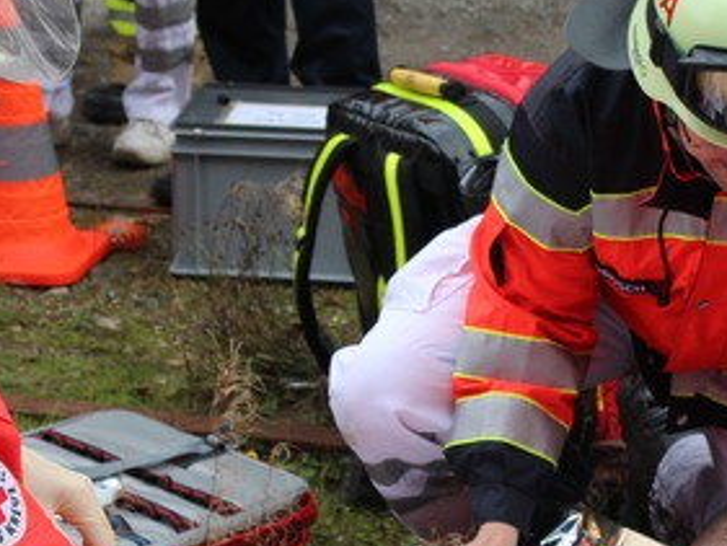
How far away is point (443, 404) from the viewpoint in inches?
163

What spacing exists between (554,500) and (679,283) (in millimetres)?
490

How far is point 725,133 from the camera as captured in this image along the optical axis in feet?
10.5

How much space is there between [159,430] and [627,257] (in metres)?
1.39

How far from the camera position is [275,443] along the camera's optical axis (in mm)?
4804

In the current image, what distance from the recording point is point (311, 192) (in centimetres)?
471

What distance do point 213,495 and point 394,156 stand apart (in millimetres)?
898

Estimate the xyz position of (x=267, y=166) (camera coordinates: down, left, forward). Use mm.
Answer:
(-291, 263, 5472)

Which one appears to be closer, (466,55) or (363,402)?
(363,402)

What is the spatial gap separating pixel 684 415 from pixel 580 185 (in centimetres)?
67

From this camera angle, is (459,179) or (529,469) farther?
(459,179)

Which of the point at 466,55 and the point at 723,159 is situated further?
the point at 466,55

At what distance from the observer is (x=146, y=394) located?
5140 millimetres

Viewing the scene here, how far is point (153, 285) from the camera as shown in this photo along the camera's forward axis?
5766 mm

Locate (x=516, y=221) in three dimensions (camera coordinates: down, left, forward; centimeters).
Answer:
(-10, -29, 371)

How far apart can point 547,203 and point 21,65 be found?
1.25 m

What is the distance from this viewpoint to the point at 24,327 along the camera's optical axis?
5.53 metres

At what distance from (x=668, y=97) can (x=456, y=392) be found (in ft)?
2.77

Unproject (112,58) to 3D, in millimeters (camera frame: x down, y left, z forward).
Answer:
(-768, 899, 7176)

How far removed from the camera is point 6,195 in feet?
18.8

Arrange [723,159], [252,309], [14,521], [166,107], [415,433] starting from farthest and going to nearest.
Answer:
[166,107], [252,309], [415,433], [723,159], [14,521]

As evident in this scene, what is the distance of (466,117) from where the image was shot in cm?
455

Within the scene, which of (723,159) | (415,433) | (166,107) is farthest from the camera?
(166,107)
